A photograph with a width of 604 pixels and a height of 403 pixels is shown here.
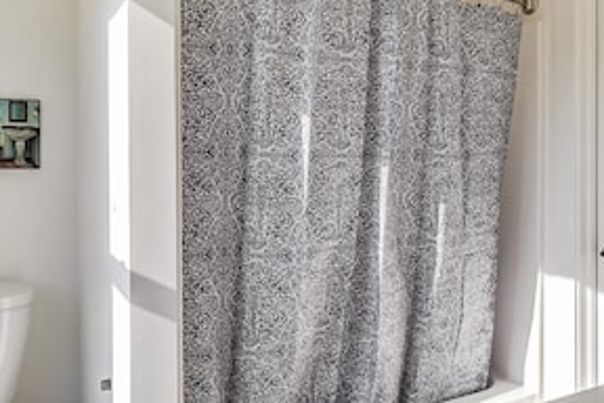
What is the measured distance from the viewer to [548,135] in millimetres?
2032

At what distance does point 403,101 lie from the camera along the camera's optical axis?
1.79 meters

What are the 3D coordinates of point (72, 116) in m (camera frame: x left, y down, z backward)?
(0.85, -0.32, -2.04)

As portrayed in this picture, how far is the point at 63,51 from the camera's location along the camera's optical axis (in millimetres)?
2000

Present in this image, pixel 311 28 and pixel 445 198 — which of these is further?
pixel 445 198

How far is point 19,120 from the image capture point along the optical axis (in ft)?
6.40

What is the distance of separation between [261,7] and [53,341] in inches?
55.8

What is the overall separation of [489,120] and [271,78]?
2.90 feet

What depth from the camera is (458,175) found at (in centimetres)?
193

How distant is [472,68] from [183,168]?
109 cm

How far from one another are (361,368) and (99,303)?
844 millimetres

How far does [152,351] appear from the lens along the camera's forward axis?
1.36m

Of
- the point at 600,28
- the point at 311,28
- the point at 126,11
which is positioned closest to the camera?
the point at 126,11

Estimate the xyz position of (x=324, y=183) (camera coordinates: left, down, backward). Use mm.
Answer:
(-65, -60, -1681)

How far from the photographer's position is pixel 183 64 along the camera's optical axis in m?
1.48

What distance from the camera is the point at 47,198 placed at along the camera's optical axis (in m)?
2.03

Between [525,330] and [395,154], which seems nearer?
[395,154]

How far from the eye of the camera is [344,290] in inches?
69.8

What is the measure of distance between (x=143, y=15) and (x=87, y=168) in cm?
78

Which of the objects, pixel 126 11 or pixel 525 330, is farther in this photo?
pixel 525 330

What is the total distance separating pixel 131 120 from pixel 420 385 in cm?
134

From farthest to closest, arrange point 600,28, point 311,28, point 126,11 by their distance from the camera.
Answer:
1. point 600,28
2. point 311,28
3. point 126,11

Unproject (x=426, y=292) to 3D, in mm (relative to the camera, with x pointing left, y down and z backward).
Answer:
(-420, 300, -1932)
